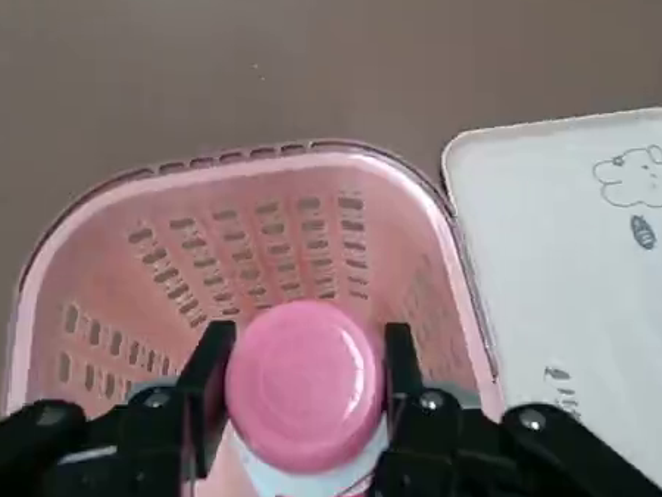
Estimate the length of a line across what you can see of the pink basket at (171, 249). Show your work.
Physical size ~ 19.2 cm
Opposite edges: (21, 291), (460, 263)
Apparent size = sqrt((460 - 21)**2 + (291 - 263)**2) = 440 px
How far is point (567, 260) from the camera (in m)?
0.422
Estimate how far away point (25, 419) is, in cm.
10.1
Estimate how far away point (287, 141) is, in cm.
48.8
